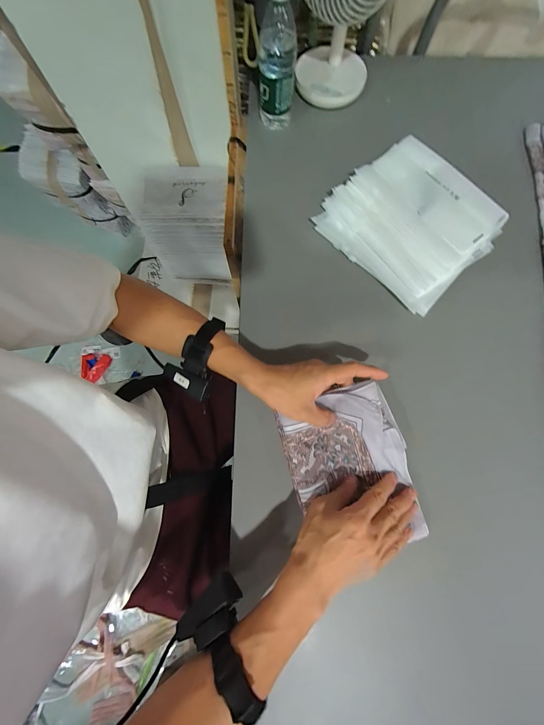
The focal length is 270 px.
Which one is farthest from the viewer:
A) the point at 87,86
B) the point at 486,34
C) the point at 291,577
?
the point at 486,34

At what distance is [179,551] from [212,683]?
181 millimetres

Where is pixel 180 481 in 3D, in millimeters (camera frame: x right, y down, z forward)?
(-142, 185, 424)

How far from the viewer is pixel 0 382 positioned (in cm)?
21.9

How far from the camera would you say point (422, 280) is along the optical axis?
0.437 metres

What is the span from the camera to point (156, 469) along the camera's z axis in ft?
1.425

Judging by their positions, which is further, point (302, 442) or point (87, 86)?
point (87, 86)

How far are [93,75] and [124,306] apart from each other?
544 mm

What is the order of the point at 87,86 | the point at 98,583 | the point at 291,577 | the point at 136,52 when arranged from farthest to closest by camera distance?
the point at 87,86 > the point at 136,52 > the point at 98,583 > the point at 291,577

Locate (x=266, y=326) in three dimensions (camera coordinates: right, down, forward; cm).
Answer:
(-0.9, -6.0, 45.3)

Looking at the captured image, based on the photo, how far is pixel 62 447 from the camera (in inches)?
11.13

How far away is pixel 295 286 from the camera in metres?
0.450

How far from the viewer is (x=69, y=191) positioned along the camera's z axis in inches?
39.08

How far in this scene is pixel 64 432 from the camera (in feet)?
0.924

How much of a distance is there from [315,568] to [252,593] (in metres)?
0.112

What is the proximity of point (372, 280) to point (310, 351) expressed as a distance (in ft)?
0.511

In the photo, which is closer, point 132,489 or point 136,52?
point 132,489

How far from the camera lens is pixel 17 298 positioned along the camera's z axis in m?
0.230

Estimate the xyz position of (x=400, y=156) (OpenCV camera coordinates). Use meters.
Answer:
(0.225, -0.360, 0.479)

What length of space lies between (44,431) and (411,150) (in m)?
0.676

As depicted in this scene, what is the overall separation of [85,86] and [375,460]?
89.0 centimetres

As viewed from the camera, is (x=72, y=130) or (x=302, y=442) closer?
(x=302, y=442)

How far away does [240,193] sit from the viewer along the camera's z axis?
1.647 ft
